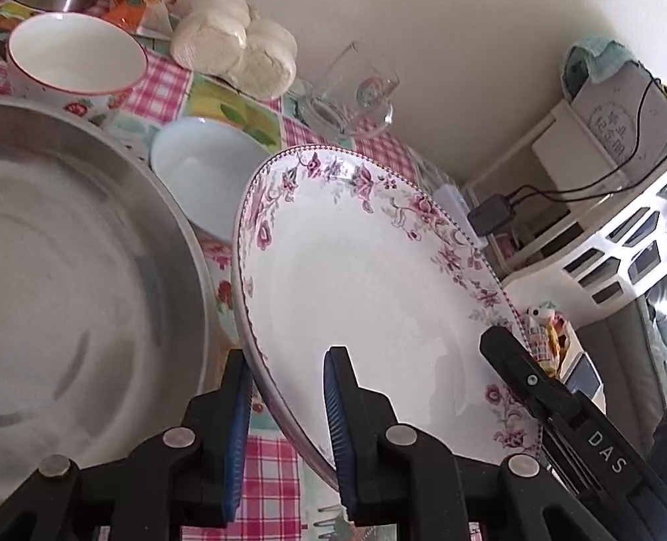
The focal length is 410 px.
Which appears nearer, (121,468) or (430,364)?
(121,468)

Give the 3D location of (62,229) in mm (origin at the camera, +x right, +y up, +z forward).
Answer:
(-143, 21, 181)

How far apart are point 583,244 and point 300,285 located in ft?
1.793

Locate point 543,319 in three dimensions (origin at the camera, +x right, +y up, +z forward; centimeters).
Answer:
(36.4, -8.6, 63.5)

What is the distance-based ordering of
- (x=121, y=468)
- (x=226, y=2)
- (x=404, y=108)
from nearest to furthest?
(x=121, y=468) < (x=226, y=2) < (x=404, y=108)

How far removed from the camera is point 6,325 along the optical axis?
0.145 m

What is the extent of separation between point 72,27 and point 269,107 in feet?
0.842

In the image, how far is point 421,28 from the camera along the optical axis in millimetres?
547

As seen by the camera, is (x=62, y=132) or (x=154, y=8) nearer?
(x=62, y=132)

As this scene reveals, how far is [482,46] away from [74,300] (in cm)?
67.9

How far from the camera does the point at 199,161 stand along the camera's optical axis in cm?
28.5

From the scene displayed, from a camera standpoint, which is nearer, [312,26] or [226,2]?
[226,2]

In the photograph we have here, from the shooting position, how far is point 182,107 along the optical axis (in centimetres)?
34.8

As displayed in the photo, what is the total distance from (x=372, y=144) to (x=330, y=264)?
1.439 feet

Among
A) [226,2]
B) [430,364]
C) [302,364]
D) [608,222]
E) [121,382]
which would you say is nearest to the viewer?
[302,364]

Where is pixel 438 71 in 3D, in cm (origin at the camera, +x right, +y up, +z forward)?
(18.5, 33.0, 61.3)

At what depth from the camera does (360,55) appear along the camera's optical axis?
42.8 centimetres

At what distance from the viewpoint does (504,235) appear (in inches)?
32.65

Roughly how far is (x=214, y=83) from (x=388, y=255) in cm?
31.6

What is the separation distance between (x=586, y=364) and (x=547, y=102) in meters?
0.497

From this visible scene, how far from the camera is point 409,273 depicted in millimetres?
225

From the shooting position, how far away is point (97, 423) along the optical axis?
154mm

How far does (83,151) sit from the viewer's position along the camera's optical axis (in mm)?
189
